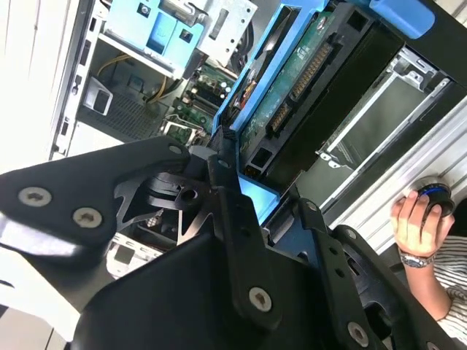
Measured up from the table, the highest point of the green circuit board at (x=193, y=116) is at 0.9 inches.
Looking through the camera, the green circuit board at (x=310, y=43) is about 4.6 inches away.
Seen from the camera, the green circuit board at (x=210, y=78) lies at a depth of 17.3 inches.
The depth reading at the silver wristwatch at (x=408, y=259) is 23.9 inches.
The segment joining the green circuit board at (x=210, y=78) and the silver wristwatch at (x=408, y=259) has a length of 21.6 inches.
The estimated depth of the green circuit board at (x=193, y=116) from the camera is 18.7 inches.
